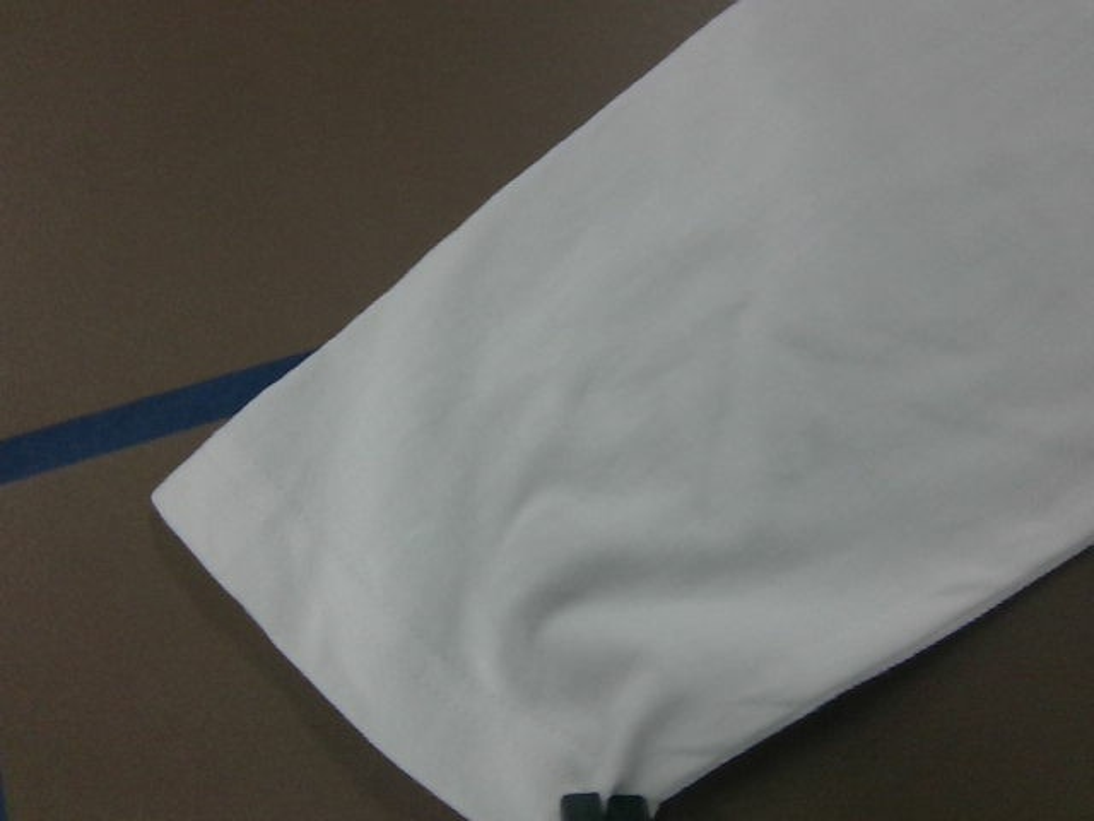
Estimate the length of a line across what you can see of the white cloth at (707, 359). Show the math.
Real span ~ 14.1 cm
Opposite edges: (546, 156), (931, 641)
Apparent span = sqrt((931 - 546)**2 + (641 - 156)**2) = 619 px
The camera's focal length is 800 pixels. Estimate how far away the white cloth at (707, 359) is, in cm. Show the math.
Depth = focal length * real span / apparent span = 800 * 14.1 / 619 = 18.2 cm
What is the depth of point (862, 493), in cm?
17.7
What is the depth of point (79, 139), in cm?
19.4
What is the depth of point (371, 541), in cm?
17.2
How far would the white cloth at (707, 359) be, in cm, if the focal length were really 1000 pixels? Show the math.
Depth = focal length * real span / apparent span = 1000 * 14.1 / 619 = 22.8 cm
